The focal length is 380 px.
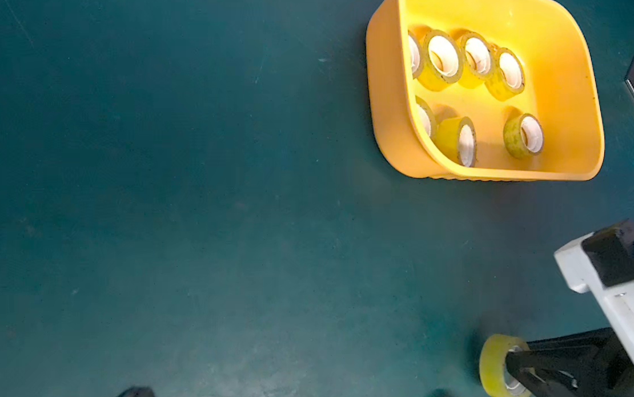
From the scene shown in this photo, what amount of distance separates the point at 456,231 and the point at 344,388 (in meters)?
0.151

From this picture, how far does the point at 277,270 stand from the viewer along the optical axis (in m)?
0.259

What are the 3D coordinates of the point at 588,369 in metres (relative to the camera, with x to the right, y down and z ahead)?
(0.185, 0.107, 0.254)

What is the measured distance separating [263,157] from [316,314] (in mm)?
105

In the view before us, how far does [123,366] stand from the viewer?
21.8 cm

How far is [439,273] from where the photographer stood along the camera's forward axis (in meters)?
0.316

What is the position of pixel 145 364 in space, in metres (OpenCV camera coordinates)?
(-0.091, 0.082, 0.223)

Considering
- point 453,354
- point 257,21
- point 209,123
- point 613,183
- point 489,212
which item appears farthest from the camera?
point 613,183

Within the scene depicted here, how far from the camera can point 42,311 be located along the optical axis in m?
0.207

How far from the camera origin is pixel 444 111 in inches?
13.23

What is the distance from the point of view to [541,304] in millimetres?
368

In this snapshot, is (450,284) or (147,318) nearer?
(147,318)

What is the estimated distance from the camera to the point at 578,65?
34.7cm

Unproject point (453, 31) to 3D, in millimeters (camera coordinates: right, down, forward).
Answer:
(131, -148, 345)

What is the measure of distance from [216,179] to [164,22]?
9.8cm

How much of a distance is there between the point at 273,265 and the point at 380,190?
0.325ft

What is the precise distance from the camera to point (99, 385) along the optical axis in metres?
0.214

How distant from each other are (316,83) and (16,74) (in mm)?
175

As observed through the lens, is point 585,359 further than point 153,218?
Yes

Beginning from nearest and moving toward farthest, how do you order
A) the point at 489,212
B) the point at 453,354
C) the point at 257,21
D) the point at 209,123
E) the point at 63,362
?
the point at 63,362
the point at 209,123
the point at 257,21
the point at 453,354
the point at 489,212

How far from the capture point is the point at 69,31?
22.1 cm

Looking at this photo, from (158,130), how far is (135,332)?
10.6cm

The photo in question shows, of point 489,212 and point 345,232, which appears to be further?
point 489,212
